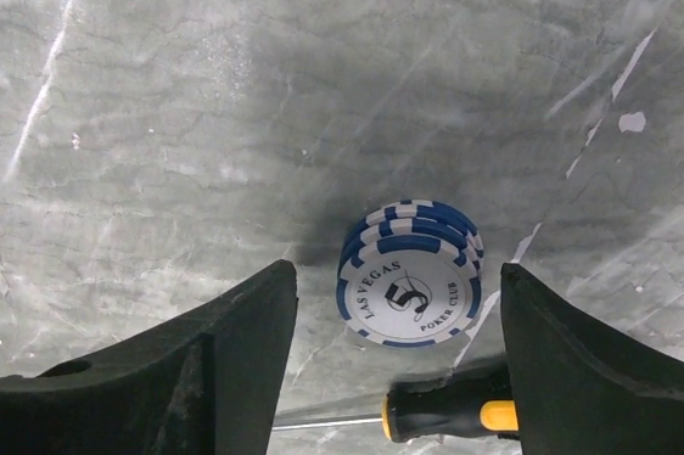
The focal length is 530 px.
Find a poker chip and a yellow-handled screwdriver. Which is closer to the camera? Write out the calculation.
Poker chip: pixel (408, 293), depth ≈ 13.6 cm
Yellow-handled screwdriver: pixel (458, 406), depth ≈ 17.7 cm
Depths: 13.6 < 17.7
Closer: poker chip
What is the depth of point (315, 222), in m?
0.15
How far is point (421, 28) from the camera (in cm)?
12.1
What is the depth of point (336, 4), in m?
0.12
